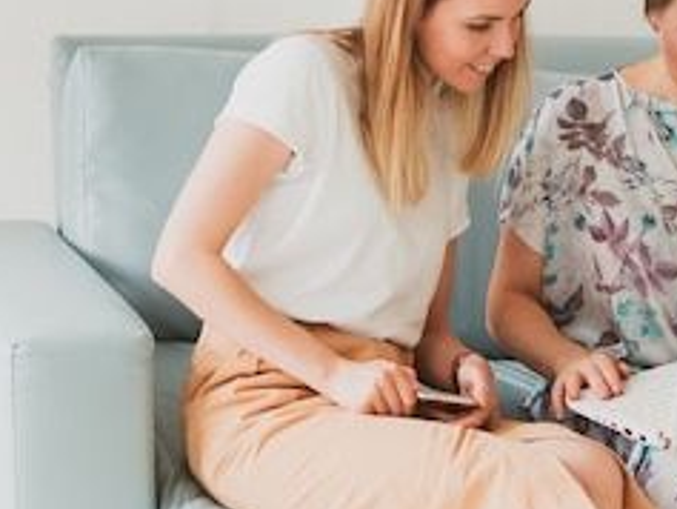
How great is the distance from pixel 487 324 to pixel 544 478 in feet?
2.10

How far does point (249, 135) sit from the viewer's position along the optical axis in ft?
8.07

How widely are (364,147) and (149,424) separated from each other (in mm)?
379

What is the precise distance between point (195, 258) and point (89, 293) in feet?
0.72

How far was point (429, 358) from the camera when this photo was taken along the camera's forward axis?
2.66 metres

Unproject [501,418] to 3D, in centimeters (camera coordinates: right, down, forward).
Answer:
(18, 18, 258)

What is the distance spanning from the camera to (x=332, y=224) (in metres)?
2.52

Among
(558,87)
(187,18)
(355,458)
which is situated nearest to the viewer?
(355,458)

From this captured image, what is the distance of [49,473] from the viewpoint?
2410 mm

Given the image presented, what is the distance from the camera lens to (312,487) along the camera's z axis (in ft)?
7.80

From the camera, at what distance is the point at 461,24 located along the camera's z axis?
2.44 metres

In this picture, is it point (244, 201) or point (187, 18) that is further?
point (187, 18)

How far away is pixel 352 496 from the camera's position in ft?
7.73

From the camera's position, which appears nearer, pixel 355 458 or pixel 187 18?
pixel 355 458

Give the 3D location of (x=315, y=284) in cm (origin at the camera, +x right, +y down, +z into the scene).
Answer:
(-2, 3, 254)

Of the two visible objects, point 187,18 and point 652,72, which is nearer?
point 652,72

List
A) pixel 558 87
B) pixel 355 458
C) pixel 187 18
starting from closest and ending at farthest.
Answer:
pixel 355 458, pixel 558 87, pixel 187 18

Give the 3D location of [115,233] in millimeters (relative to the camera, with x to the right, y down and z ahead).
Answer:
(-280, -26, 2936)

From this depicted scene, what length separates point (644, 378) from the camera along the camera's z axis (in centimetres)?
257

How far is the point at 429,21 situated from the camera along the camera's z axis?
2467mm

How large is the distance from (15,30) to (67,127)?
1.52 feet

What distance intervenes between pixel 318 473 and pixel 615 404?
1.16ft

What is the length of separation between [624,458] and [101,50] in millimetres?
924
